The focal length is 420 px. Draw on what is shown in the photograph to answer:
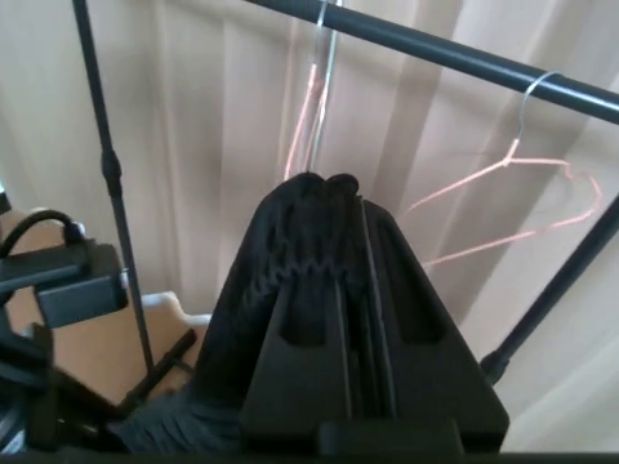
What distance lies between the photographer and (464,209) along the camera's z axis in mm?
775

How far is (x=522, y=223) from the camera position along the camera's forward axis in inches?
27.33

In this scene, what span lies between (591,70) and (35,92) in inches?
53.45

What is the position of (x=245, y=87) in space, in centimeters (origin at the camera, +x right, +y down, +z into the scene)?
(-12.6, -28.4, 82.4)

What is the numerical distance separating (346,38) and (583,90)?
42.2 cm

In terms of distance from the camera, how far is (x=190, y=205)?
1130mm

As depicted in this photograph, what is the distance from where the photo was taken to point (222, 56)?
2.637 ft

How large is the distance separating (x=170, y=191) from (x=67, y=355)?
2.343ft

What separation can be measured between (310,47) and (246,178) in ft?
1.146

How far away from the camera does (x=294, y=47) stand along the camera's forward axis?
0.730 m

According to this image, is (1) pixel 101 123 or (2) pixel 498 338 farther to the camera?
(2) pixel 498 338

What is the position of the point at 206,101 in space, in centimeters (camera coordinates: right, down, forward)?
(-22.1, -28.1, 90.2)

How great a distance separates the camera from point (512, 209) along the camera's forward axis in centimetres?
70.2

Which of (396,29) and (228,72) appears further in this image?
(228,72)

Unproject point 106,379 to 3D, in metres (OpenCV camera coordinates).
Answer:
(-0.649, 0.472, 1.337)

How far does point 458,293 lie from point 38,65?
1214 mm

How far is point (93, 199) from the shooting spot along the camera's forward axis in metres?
1.410

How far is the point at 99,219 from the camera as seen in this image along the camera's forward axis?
4.821 ft

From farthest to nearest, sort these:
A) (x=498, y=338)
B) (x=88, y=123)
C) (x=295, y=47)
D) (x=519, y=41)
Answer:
(x=88, y=123) → (x=498, y=338) → (x=295, y=47) → (x=519, y=41)

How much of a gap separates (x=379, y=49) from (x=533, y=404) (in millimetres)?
827

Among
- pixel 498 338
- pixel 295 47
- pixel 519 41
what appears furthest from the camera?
pixel 498 338

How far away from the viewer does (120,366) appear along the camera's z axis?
1.377 meters

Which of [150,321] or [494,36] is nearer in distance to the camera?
[494,36]
